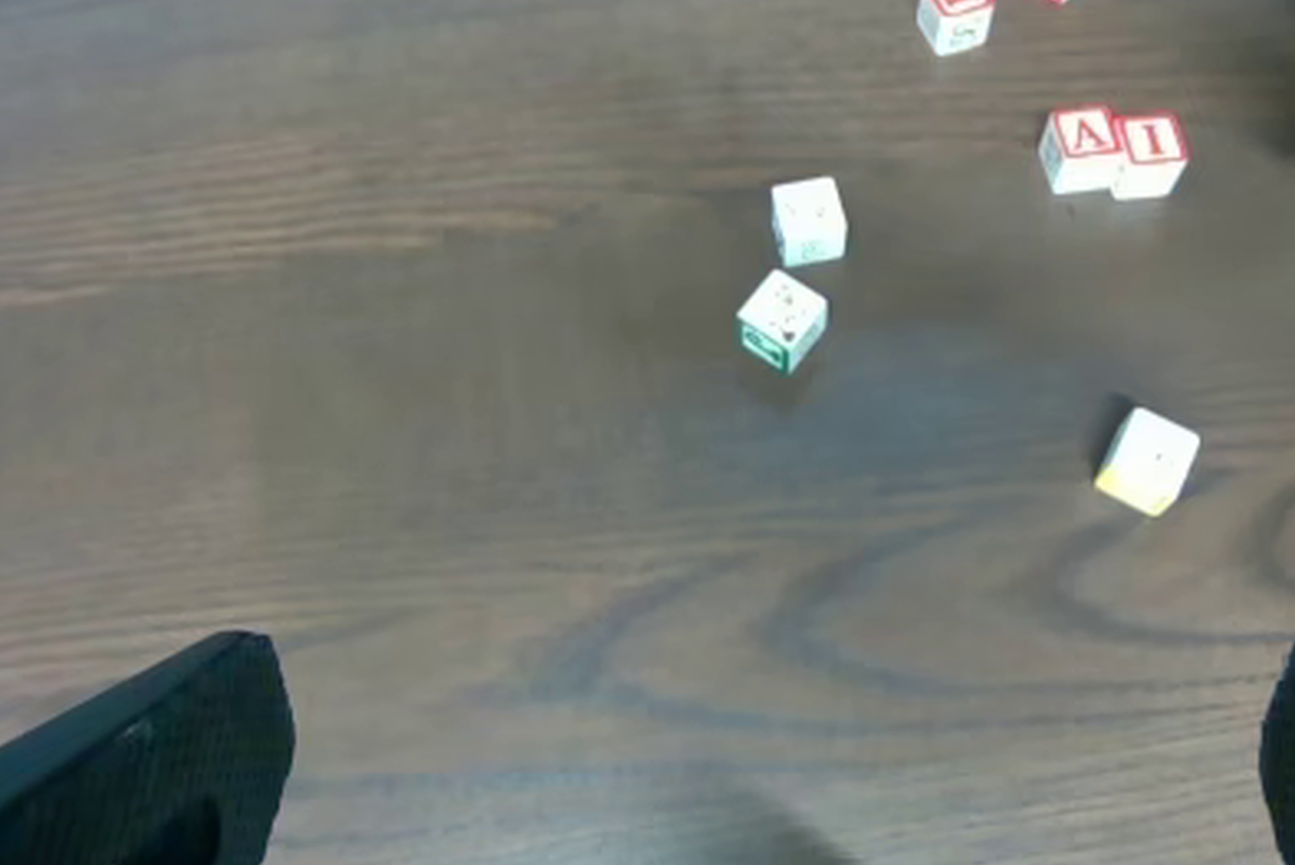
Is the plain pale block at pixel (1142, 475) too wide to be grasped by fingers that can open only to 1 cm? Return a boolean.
true
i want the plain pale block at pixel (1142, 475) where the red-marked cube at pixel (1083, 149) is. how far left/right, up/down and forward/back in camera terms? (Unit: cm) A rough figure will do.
left: 0 cm, up: 15 cm, forward: 7 cm
